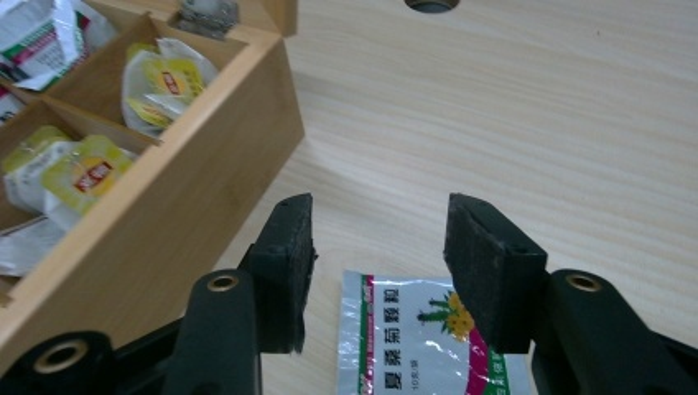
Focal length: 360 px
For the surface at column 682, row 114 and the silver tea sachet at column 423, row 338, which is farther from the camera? the surface at column 682, row 114
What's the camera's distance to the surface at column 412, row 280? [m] 0.177 m
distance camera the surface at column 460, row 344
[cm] 16.2 cm
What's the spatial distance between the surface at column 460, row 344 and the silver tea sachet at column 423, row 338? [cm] 1.7 cm
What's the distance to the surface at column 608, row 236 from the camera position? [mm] 188 mm
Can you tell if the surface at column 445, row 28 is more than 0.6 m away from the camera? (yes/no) no
